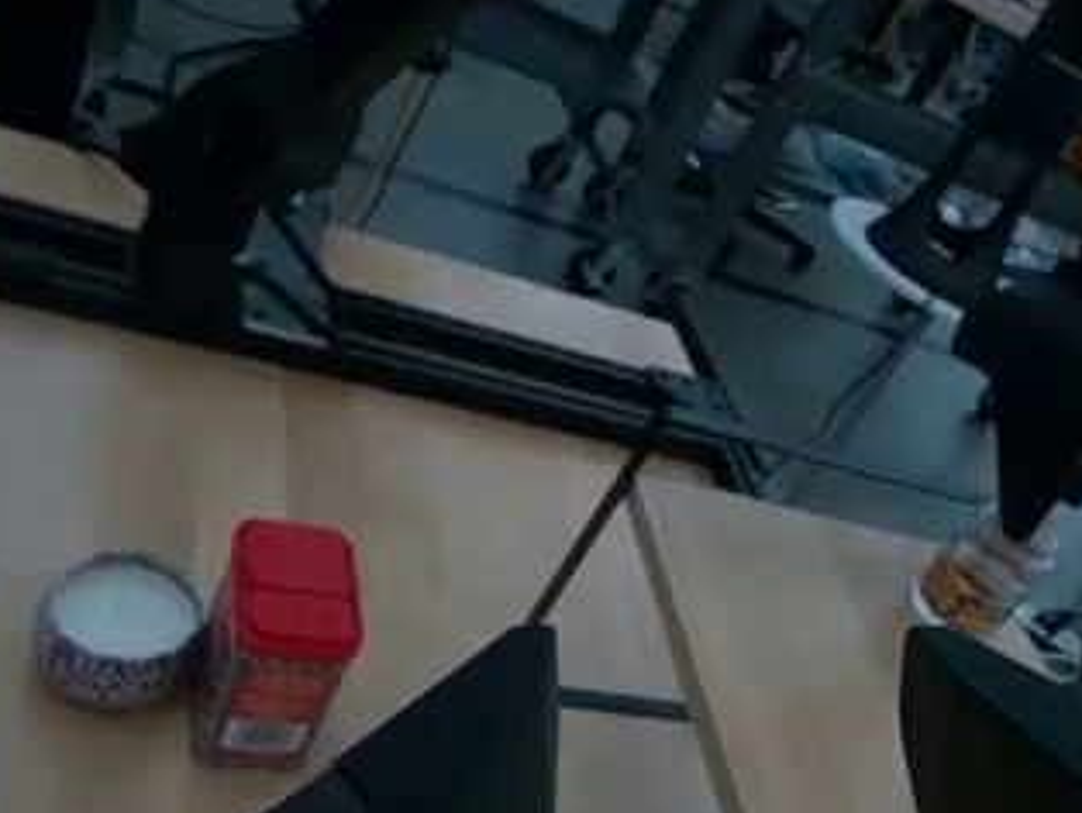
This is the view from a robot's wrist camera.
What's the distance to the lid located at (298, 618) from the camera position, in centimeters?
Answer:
41.3 centimetres
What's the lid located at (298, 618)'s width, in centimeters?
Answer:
4.4 centimetres
